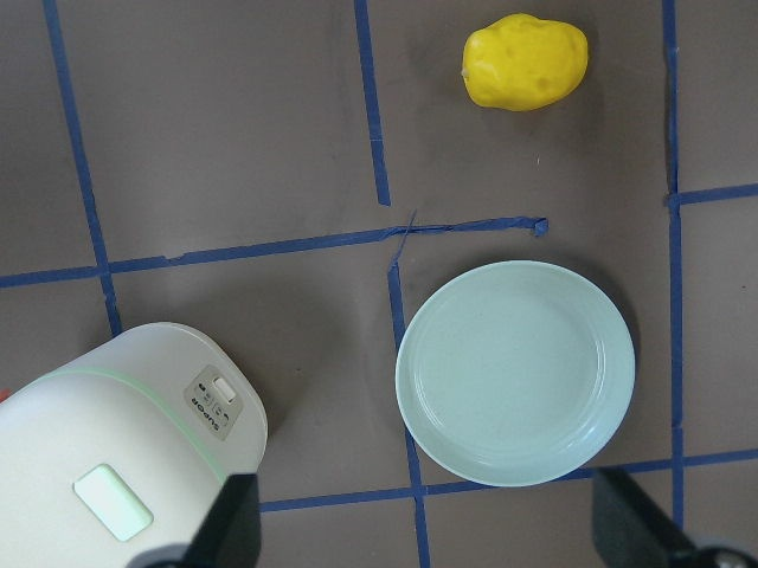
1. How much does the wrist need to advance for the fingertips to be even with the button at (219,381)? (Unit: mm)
approx. 243 mm
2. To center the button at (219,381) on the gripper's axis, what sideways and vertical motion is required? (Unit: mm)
left: 133 mm and down: 37 mm
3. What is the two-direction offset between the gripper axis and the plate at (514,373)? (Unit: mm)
right: 100 mm and down: 46 mm
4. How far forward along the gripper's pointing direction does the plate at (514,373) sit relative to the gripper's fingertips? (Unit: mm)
approx. 303 mm
